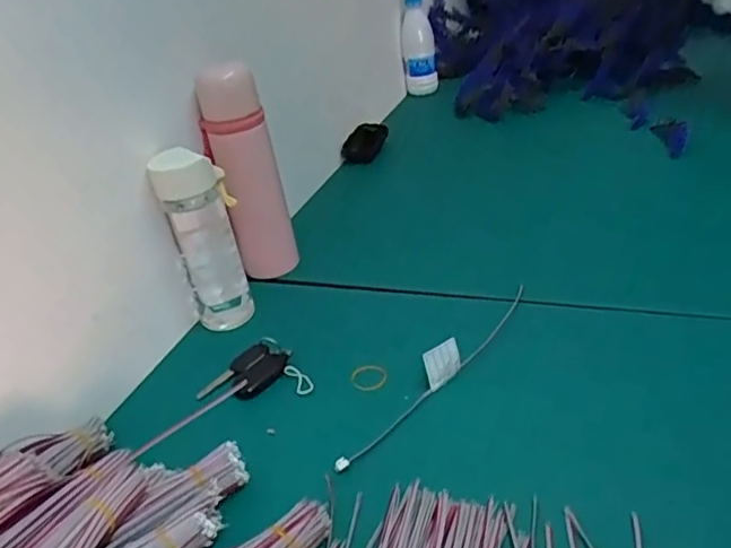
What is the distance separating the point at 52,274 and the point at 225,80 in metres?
0.246

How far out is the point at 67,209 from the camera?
0.591 meters

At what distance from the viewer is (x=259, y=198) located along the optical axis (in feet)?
2.350

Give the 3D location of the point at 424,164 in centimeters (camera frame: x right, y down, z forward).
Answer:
(8.8, -16.5, 95.7)

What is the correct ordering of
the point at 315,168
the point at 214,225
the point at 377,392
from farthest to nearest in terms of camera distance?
the point at 315,168, the point at 214,225, the point at 377,392

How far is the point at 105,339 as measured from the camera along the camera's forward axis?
1.906 ft

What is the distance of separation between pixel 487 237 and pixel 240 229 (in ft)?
1.434

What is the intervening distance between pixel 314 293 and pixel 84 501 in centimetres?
33.8

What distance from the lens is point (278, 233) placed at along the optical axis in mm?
737

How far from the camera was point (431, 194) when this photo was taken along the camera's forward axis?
0.974 m

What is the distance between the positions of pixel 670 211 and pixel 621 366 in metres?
0.491

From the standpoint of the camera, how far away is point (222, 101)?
648 millimetres

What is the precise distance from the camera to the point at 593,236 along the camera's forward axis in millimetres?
1039

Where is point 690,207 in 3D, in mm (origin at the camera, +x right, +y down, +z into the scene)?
(517, -106, 1010)

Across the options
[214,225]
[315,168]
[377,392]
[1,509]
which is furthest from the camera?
[315,168]

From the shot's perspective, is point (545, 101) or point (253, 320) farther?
point (545, 101)

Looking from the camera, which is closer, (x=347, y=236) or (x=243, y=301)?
(x=243, y=301)

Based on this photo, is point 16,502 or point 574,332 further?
point 574,332

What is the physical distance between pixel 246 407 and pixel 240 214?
24.2cm

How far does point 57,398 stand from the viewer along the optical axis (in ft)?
1.789

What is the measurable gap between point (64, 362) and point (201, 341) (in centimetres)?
15.0

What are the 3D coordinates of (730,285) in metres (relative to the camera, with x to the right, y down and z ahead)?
(0.657, 0.020, 1.146)

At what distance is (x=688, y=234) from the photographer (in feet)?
3.467
